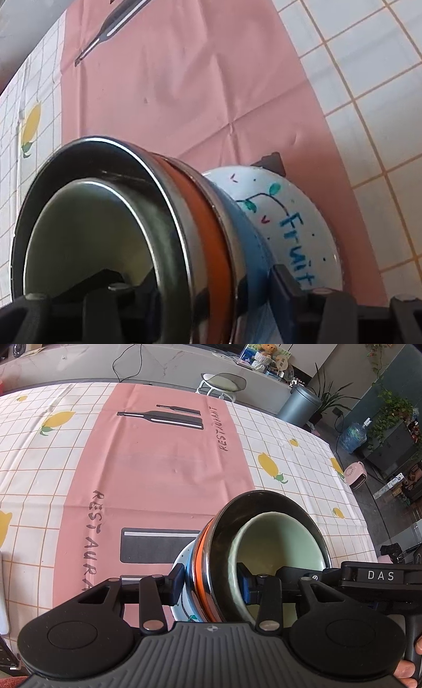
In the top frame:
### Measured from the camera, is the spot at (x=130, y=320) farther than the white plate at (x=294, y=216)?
no

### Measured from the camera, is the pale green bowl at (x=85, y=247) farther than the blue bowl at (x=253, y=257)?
yes

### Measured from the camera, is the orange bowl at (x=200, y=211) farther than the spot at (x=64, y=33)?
no

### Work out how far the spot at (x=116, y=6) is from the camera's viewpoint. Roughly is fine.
42 cm

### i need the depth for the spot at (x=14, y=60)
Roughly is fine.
177 cm

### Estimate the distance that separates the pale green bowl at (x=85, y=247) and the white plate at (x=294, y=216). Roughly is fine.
11 cm

